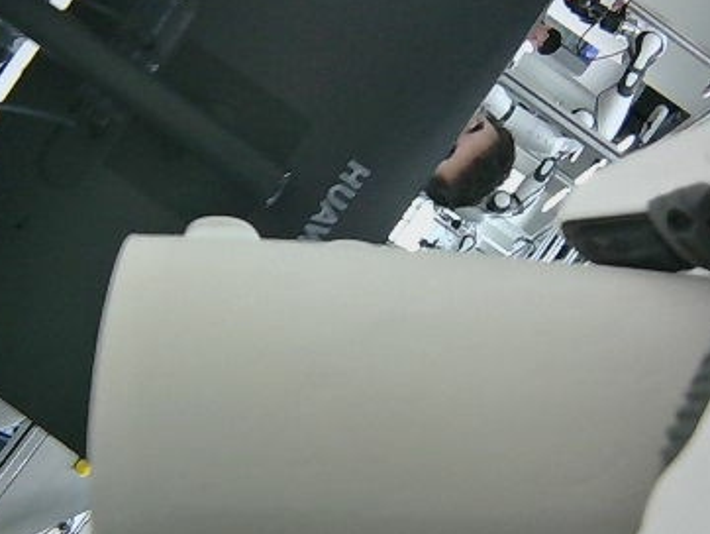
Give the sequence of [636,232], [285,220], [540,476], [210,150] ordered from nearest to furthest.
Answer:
[540,476] → [636,232] → [210,150] → [285,220]

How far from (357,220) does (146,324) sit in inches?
23.73

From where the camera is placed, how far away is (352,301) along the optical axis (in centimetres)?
10.7

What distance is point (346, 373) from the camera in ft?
0.334

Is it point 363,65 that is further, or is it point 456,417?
point 363,65

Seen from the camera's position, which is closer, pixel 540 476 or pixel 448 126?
pixel 540 476

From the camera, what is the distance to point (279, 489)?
9.9cm

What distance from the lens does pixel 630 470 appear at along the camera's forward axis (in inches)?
3.91

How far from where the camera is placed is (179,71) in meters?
0.721

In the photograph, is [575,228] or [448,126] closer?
[575,228]

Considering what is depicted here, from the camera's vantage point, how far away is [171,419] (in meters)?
0.101

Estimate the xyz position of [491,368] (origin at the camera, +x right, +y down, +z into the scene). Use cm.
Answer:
(1.5, 1.1, 10.2)

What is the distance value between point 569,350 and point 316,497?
3.3cm

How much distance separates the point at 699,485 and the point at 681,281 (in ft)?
0.117

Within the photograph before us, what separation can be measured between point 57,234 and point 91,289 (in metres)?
0.051

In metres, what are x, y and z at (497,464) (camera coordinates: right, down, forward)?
(0.015, 0.021, 0.099)

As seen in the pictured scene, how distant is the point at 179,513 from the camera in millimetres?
100

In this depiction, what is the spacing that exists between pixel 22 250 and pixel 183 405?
26.38 inches

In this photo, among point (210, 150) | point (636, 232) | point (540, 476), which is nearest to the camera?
point (540, 476)

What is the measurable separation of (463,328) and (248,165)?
546 millimetres

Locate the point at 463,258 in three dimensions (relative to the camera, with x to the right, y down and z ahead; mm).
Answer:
(14, -1, 117)

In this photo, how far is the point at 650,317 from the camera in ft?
0.356

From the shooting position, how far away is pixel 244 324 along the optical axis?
0.345 ft
